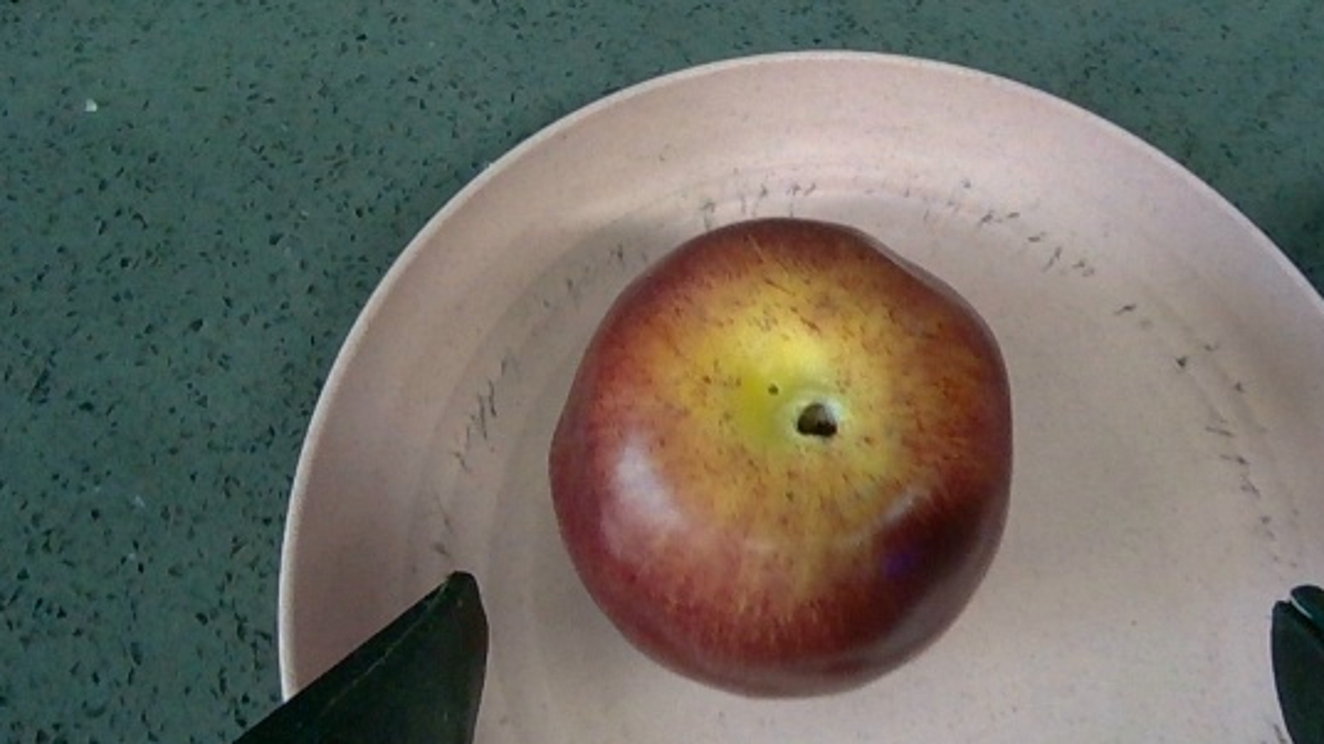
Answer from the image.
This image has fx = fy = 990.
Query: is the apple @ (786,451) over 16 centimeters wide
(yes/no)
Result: No.
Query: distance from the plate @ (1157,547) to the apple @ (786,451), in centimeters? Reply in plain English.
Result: The distance from the plate @ (1157,547) to the apple @ (786,451) is 11.5 centimeters.
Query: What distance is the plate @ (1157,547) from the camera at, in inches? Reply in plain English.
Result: The estimated depth of the plate @ (1157,547) from the camera is 8.4 inches.
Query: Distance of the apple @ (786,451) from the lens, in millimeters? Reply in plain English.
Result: The apple @ (786,451) sits 135 millimeters from the camera.
